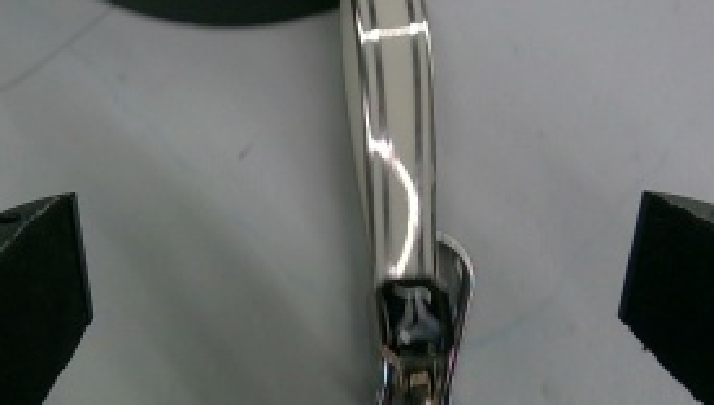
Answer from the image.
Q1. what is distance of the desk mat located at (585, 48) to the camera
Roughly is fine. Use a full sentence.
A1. Along the camera's viewing axis, the desk mat located at (585, 48) is 0.15 metres out.

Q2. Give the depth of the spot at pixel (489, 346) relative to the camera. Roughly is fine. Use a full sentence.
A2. The distance from the camera to the spot at pixel (489, 346) comes out to 0.13 metres.

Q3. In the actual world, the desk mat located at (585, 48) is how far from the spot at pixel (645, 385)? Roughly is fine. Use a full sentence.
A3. The 3D distance between the desk mat located at (585, 48) and the spot at pixel (645, 385) comes to 0.08 metres.

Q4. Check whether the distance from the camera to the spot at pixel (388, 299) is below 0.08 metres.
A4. Nope.

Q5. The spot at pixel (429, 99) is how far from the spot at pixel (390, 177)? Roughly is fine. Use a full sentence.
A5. The estimated distance from the spot at pixel (429, 99) to the spot at pixel (390, 177) is 0.02 metres.

